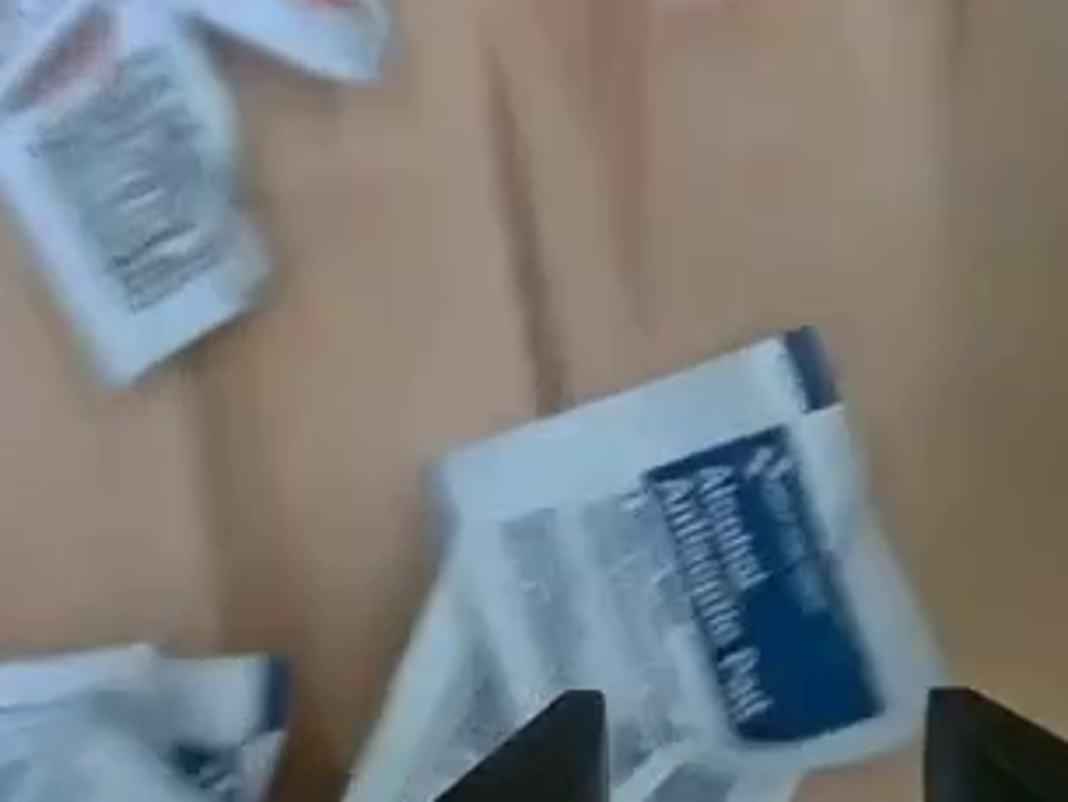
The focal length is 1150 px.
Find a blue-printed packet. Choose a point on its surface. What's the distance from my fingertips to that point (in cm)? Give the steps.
Where the fingertips would meet: pixel (795, 757), depth ~ 10.9 cm
Blue-printed packet: pixel (684, 639), depth ~ 14.8 cm
Ahead = object depth - fingertip depth = 14.8 - 10.9 = 3.9 cm
Right of the fingertips ~ -1.1 cm
Down from the fingertips ~ -0.9 cm
Straight-line distance = sqrt(ahead**2 + right**2 + down**2) = sqrt(3.9**2 + (-1.1)**2 + (-0.9)**2) = 4.2 cm
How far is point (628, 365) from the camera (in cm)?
14.7
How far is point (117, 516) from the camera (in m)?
0.151
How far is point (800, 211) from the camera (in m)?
0.143
